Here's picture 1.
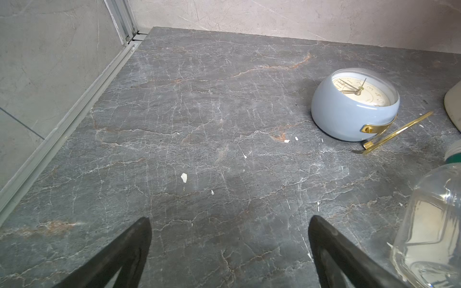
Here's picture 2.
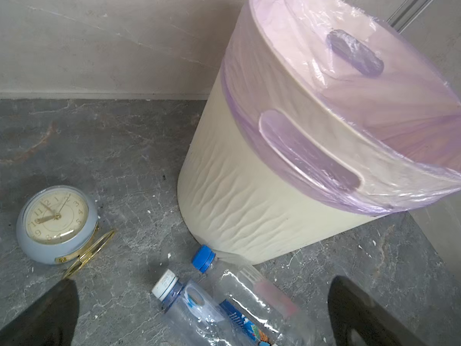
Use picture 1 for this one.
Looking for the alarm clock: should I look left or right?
Right.
